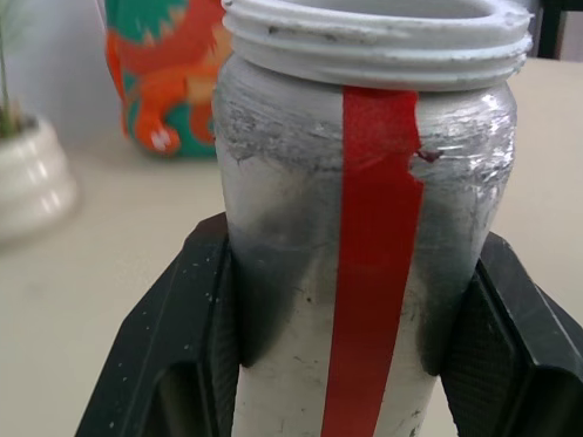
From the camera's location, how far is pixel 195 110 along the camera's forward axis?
1.342ft

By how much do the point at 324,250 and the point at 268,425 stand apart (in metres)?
0.042

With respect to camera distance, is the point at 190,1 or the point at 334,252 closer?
the point at 334,252

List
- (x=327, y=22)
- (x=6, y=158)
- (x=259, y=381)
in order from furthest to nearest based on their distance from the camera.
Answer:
1. (x=6, y=158)
2. (x=259, y=381)
3. (x=327, y=22)

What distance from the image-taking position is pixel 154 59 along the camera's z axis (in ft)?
1.331

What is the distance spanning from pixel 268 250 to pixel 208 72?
360mm

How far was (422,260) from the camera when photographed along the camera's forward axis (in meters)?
0.062

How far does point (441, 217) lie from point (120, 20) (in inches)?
16.71

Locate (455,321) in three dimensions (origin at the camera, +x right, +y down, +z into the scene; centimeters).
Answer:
(2.7, 1.7, 7.6)

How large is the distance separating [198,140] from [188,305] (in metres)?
0.375

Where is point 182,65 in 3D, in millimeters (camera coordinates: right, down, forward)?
(-94, -133, 399)

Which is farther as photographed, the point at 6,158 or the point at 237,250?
the point at 6,158

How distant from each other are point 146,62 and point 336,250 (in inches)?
15.70

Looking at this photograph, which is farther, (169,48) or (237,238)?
(169,48)

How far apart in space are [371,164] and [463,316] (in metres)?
0.033

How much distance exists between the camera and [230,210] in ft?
0.232

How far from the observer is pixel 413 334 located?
2.75 inches

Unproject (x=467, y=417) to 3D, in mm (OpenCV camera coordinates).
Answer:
(28, 32, 75)

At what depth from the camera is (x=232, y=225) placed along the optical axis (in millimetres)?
72

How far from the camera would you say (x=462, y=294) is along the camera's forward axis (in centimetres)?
7.1

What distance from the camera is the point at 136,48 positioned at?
0.408 m

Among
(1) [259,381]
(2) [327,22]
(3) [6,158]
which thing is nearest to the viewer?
(2) [327,22]

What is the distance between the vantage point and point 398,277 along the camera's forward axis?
0.063 metres
